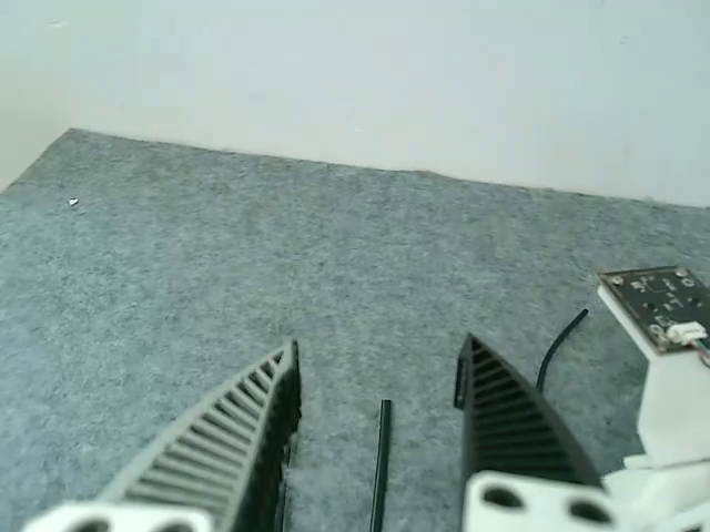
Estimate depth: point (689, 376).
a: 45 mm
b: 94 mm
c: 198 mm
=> c
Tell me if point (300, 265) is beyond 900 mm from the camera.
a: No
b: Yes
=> a
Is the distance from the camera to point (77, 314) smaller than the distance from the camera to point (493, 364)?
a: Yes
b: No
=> b
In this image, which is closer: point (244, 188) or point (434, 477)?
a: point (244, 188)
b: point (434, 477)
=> b
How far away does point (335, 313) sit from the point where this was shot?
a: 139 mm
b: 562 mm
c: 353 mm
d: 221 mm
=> c
